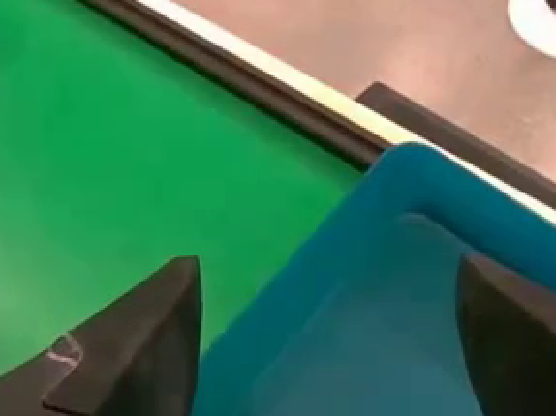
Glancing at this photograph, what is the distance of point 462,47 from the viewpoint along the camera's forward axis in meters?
1.476

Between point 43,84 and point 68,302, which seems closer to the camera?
point 68,302

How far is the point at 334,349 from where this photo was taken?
36.2 cm

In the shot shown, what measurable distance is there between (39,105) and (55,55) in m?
0.048

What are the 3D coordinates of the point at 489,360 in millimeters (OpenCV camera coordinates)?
(32, 23, 95)

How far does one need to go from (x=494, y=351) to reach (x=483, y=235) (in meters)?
0.270

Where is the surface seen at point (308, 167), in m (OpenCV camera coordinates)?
(0.020, -0.027, 0.414)

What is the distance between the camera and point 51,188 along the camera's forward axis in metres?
0.445

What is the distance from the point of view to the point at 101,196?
0.435 m

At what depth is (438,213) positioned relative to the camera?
36.8 centimetres

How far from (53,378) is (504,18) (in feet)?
5.268

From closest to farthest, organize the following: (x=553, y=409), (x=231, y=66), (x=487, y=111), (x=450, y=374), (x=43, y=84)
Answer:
(x=553, y=409), (x=450, y=374), (x=231, y=66), (x=43, y=84), (x=487, y=111)

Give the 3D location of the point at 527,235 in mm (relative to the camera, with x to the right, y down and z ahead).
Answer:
(127, 14, 321)

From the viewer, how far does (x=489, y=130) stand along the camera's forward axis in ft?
4.496

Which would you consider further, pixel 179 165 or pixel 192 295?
pixel 179 165

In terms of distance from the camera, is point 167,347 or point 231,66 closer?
point 167,347

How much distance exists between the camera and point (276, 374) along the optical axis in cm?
36.1

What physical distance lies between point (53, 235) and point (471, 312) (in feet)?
1.225

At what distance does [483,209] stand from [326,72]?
1230 mm

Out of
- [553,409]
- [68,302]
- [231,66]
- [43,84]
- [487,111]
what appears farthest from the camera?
[487,111]

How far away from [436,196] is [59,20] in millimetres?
348

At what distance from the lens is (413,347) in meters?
0.354

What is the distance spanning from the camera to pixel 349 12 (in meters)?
1.584
